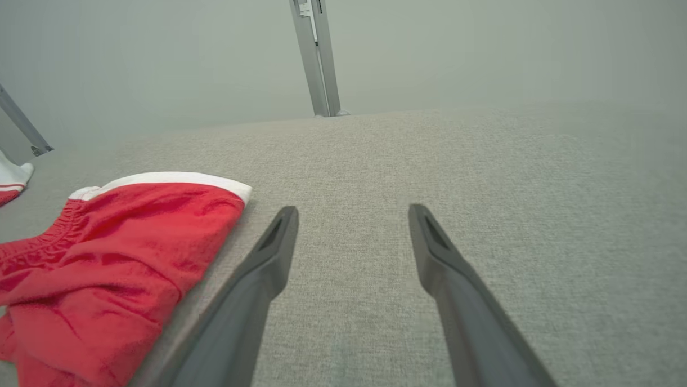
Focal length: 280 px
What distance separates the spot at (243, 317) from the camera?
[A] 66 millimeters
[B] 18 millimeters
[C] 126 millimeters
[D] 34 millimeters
A
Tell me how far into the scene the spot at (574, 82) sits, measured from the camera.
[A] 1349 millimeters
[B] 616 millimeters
B
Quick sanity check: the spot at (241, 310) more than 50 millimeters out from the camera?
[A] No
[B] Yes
B
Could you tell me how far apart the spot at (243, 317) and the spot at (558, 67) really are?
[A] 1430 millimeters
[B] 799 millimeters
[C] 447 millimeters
B
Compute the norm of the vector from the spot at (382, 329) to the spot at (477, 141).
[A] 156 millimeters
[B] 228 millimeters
B
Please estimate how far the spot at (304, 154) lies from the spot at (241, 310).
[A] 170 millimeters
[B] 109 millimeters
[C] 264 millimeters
C
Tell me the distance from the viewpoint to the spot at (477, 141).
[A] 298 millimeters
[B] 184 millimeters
A
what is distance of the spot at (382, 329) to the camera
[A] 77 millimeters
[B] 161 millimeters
B
